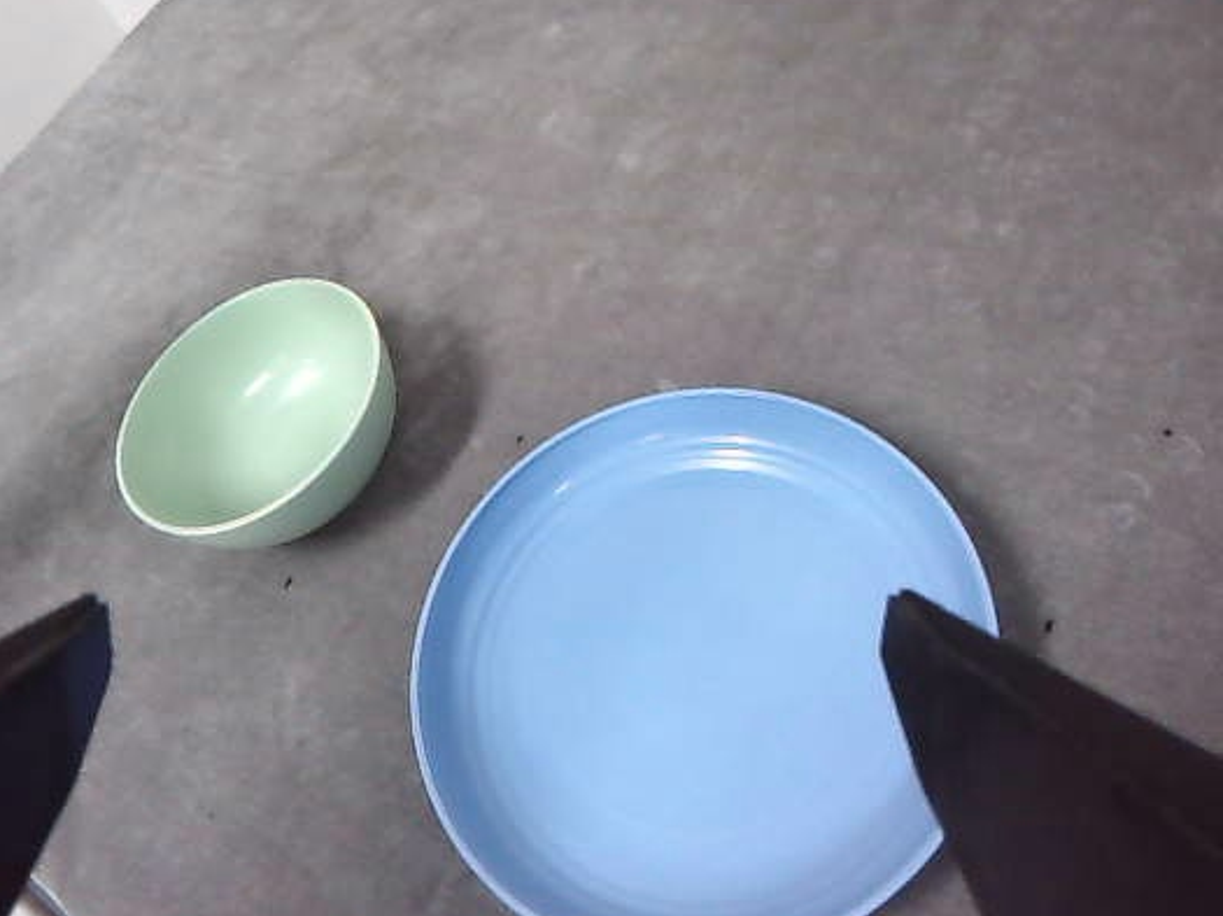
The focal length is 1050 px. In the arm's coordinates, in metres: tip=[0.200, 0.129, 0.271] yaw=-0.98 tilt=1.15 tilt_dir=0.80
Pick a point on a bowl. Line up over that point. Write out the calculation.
Bowl: at (255, 411)
Going straight down, the gripper lands: below the picture
Offset right in the picture: about -0.239 m
Offset up in the picture: about 0.284 m
Picture right, in the arm's axes = (cos(yaw), sin(yaw)) = (cos(-0.98), sin(-0.98)) = (0.557, -0.830)
Picture up, in the arm's axes = (-sin(yaw), cos(yaw)) = (0.830, 0.557)
Move = offset right * picture right + offset up * picture up = -0.239 * (0.557, -0.830) + 0.284 * (0.830, 0.557) = (0.103, 0.357) m
New position = tip + move = (0.200, 0.129) + (0.103, 0.357) = (0.303, 0.486) m
Distance to move = sqrt(0.103^2 + 0.357^2) = 0.372 m
Lined up already (within 0.02 m)? 0.372 >= 0.02, so no
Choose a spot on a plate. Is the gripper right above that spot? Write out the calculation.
Plate: at (700, 653)
Going straight down, the gripper lands: below the picture
Offset right in the picture: about -0.033 m
Offset up in the picture: about 0.115 m
Picture right, in the arm's axes = (cos(yaw), sin(yaw)) = (cos(-0.98), sin(-0.98)) = (0.557, -0.830)
Picture up, in the arm's axes = (-sin(yaw), cos(yaw)) = (0.830, 0.557)
Move = offset right * picture right + offset up * picture up = -0.033 * (0.557, -0.830) + 0.115 * (0.830, 0.557) = (0.077, 0.091) m
New position = tip + move = (0.200, 0.129) + (0.077, 0.091) = (0.277, 0.220) m
Distance to move = sqrt(0.077^2 + 0.091^2) = 0.119 m
Lined up (within 0.02 m)? 0.119 >= 0.02, so no
